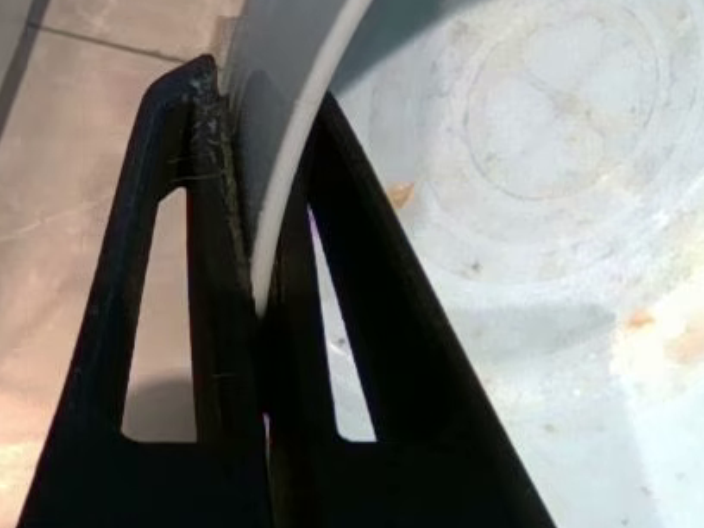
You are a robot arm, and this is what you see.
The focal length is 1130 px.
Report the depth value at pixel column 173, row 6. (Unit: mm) 775
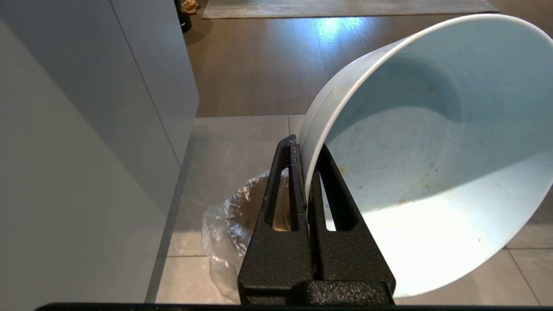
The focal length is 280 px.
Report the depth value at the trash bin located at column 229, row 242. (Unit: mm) 514
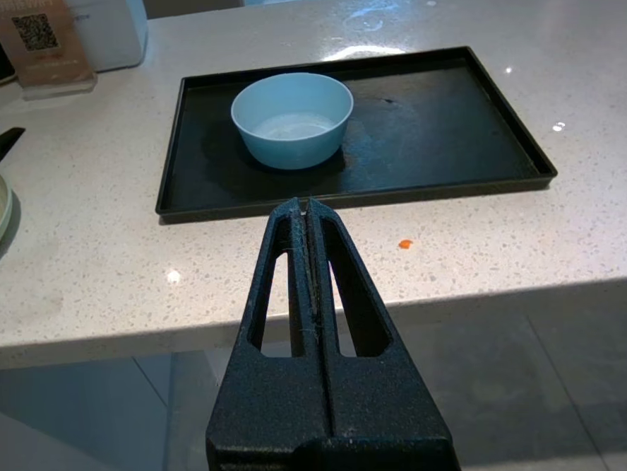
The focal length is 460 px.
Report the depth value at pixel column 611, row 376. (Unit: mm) 1147
